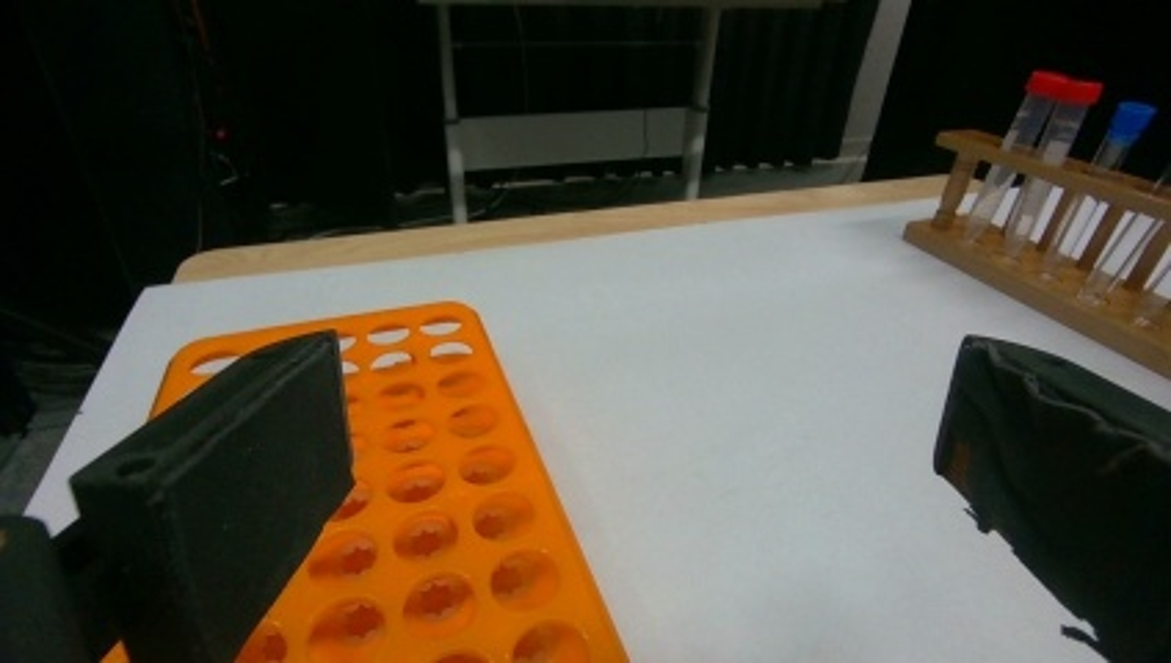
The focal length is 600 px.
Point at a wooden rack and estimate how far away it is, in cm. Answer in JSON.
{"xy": [1103, 321], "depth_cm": 35.6}
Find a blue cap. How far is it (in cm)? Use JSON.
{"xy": [1133, 117], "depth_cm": 33.2}
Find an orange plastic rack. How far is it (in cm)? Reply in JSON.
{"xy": [446, 578], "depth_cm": 16.1}
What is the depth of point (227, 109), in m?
1.747
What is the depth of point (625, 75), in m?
2.026
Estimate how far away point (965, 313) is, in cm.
38.6
